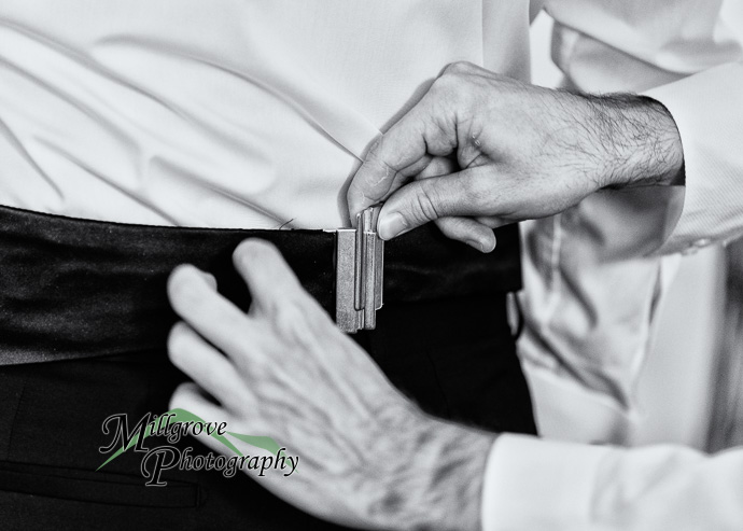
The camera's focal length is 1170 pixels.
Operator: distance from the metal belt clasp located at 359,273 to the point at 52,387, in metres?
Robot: around 0.163 meters
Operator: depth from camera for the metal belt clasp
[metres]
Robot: around 0.598 meters
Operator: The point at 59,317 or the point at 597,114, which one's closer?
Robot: the point at 59,317
